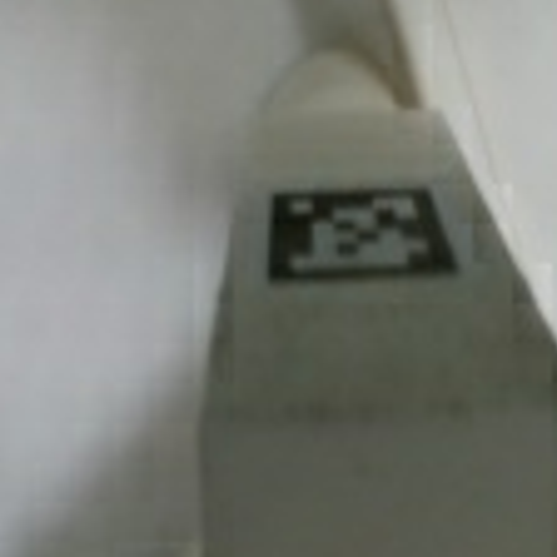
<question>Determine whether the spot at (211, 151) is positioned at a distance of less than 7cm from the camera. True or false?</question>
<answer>False</answer>
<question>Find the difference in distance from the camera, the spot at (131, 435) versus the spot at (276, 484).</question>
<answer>9.7cm</answer>
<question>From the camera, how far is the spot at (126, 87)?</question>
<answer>15.0cm</answer>
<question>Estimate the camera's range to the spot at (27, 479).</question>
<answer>16.2cm</answer>
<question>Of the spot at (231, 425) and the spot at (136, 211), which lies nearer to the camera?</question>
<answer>The spot at (231, 425)</answer>
